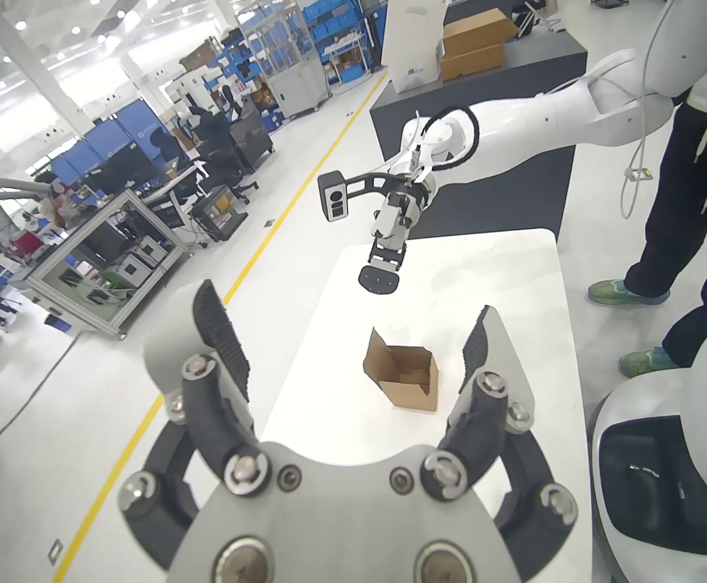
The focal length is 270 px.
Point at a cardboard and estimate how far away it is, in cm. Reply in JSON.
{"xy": [489, 57], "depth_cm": 85.3}
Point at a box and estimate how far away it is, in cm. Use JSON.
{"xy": [406, 373], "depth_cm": 55.3}
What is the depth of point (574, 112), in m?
0.360
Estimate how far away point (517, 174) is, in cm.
109.1
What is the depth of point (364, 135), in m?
3.467
